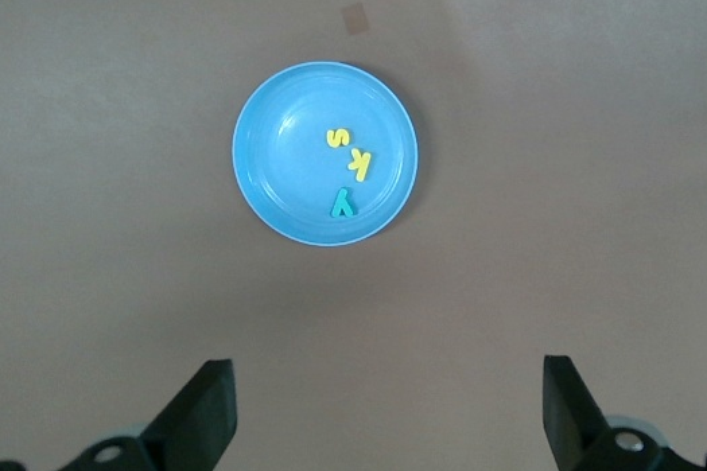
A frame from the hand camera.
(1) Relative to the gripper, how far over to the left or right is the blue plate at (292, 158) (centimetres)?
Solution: Left: 13.5 cm.
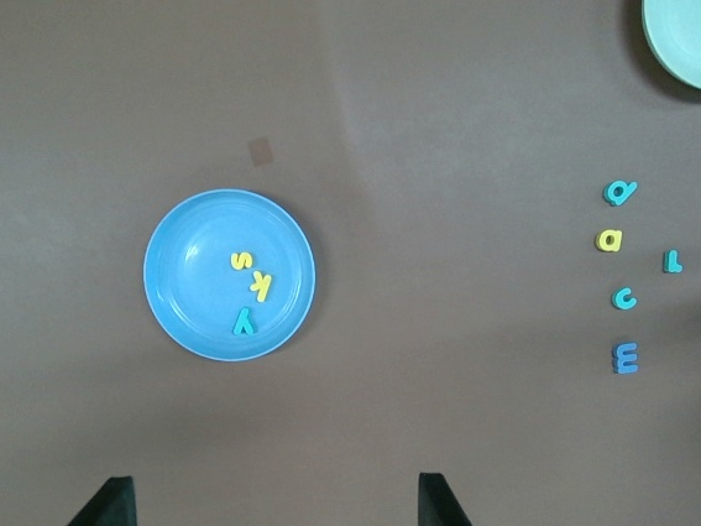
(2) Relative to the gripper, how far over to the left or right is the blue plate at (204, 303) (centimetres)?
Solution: Left: 11.6 cm.
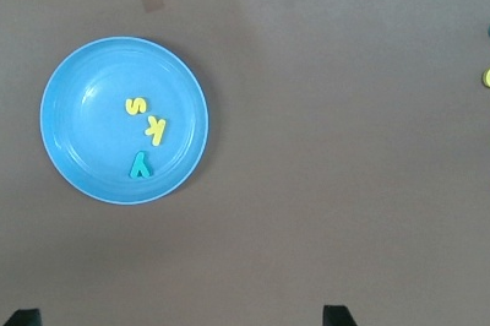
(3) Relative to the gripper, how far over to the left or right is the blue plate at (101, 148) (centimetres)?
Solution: Left: 12.9 cm.
